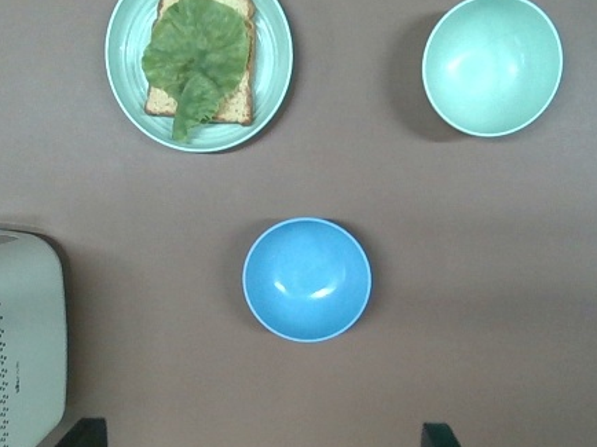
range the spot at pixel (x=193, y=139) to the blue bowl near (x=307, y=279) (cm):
20.1
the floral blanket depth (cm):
Floral blanket not found.
